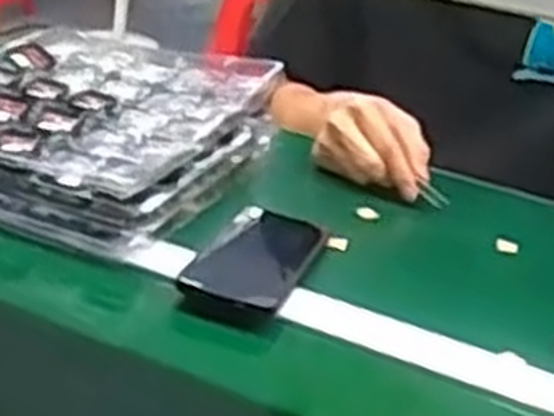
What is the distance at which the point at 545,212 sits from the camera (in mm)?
1071

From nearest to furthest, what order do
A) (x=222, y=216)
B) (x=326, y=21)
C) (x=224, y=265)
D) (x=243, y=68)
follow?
(x=224, y=265) < (x=222, y=216) < (x=243, y=68) < (x=326, y=21)

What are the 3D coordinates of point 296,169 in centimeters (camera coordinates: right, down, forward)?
(1.7, -3.5, 104.6)

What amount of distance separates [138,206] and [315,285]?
0.479 feet

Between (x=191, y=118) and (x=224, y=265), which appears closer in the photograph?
(x=224, y=265)

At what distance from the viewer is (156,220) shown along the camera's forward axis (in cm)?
85.9

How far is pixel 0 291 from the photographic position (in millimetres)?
865

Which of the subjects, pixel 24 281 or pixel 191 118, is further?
pixel 191 118

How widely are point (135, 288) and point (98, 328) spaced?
0.045m

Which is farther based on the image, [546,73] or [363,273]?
[546,73]

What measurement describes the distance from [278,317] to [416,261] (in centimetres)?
16.2

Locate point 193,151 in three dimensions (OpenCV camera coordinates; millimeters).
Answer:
(-68, -45, 904)

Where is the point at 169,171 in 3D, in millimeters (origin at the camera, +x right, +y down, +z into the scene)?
(-84, -29, 876)

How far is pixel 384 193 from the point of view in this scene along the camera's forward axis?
3.391 feet

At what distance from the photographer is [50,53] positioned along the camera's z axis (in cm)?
107.4

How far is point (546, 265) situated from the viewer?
0.951m

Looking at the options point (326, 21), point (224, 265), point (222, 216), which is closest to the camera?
point (224, 265)

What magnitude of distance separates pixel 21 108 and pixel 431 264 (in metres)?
0.369

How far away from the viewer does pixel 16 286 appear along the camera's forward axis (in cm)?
87.0

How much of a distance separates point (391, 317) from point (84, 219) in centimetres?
24.7

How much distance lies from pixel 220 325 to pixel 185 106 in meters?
0.257

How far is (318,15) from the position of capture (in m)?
1.215

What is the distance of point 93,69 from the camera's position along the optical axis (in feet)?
3.508
